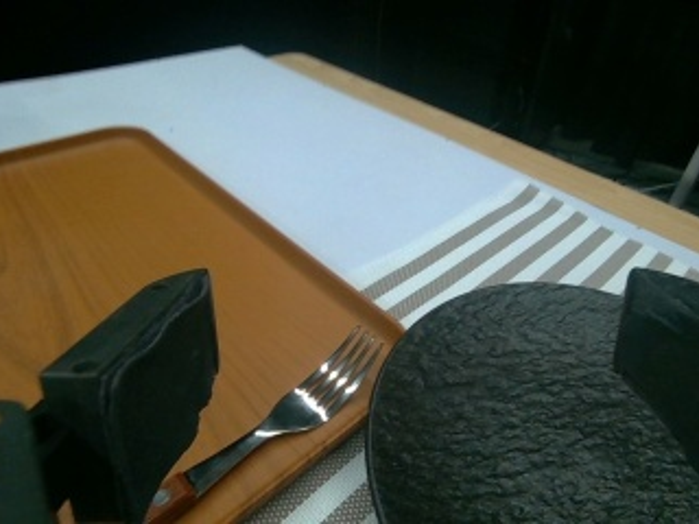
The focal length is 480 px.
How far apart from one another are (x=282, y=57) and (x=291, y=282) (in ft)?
1.758

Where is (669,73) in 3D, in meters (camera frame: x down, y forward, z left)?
(-0.619, 1.492, -1.046)

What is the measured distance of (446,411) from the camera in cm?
21.7

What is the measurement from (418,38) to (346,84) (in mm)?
1014

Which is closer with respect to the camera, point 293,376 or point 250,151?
point 293,376

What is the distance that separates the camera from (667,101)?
1527mm

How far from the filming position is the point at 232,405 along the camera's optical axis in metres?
0.233

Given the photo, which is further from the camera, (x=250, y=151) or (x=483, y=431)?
(x=250, y=151)

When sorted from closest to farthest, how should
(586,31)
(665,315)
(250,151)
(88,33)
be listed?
(665,315), (250,151), (88,33), (586,31)

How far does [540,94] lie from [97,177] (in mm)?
1580

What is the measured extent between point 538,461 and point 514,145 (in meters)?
0.388

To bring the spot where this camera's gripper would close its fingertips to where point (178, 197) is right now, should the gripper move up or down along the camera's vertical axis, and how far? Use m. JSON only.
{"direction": "up", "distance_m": 0.057}

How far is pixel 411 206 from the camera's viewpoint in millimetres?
384

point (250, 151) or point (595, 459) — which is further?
point (250, 151)

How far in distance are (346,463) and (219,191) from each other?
0.767 ft

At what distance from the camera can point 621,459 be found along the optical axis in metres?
0.203

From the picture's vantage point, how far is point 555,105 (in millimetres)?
1686

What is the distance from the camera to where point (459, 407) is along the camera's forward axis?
8.66 inches

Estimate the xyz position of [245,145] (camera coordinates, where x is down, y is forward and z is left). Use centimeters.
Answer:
(-11.2, 45.9, 9.9)

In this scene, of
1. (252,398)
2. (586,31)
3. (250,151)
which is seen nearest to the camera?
(252,398)

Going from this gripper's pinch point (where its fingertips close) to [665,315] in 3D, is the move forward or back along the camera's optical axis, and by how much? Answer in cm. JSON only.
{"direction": "back", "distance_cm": 3.4}

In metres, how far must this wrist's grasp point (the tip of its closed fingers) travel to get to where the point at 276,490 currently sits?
0.131

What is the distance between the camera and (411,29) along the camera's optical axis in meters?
1.487

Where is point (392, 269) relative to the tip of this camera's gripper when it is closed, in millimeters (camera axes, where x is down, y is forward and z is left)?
(-1, 208, -15)

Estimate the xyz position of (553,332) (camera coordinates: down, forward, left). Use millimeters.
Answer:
(39, 255, -112)

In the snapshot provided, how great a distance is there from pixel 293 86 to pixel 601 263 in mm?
420

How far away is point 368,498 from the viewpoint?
20.1 cm
